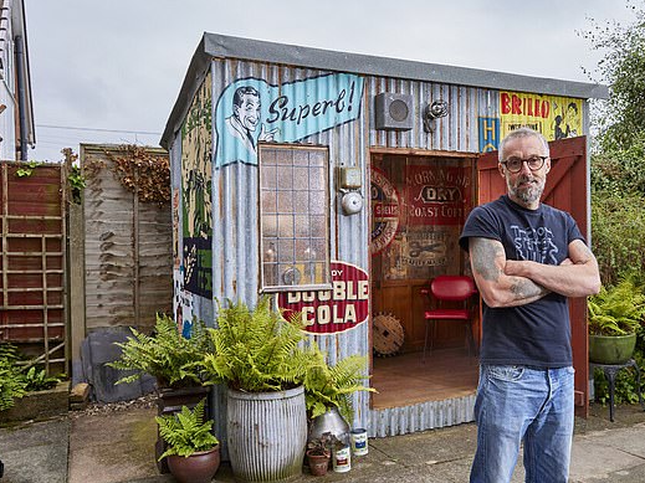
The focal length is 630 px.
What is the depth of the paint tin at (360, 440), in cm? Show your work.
Edge pixels: (358, 427), (361, 456)
Actual span ~ 22.4 cm
Span in pixels = sqrt((361 - 358)**2 + (456 - 427)**2) = 29 px
Depth = focal length * actual span / span in pixels = 630 * 22.4 / 29 = 486.6 cm
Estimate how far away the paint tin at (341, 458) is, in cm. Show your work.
Edge pixels: (342, 447), (342, 473)
Actual span ~ 19.0 cm
Span in pixels = 473 - 447 = 26 px
Depth = focal length * actual span / span in pixels = 630 * 19.0 / 26 = 460.4 cm
